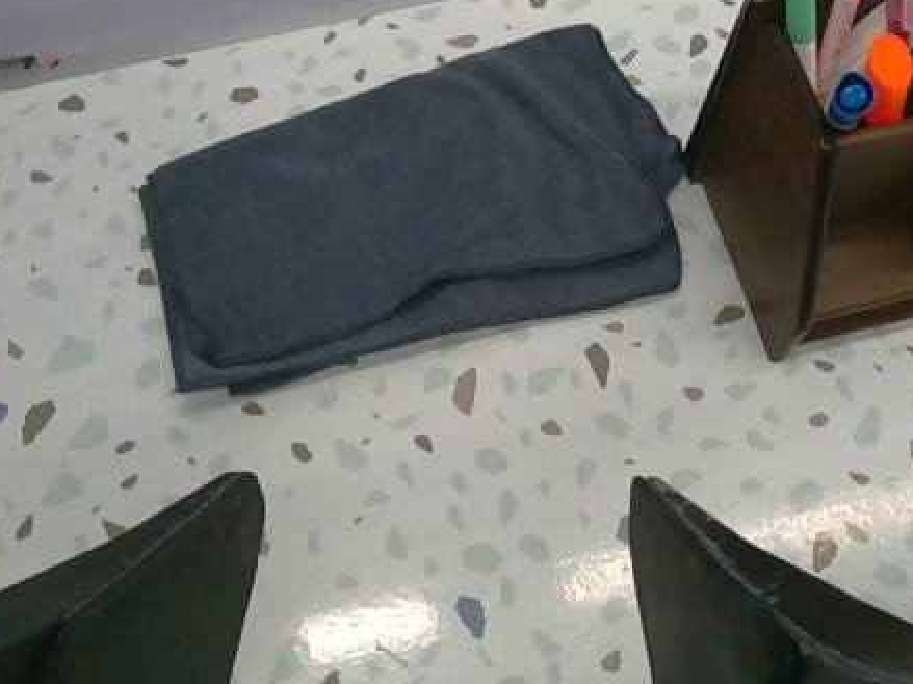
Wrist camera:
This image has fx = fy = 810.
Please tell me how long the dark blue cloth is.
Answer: Somewhere around 31.4 centimetres.
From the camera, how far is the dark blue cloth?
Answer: 47.4 centimetres or so.
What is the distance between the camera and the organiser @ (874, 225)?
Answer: I'd say 41.6 centimetres.
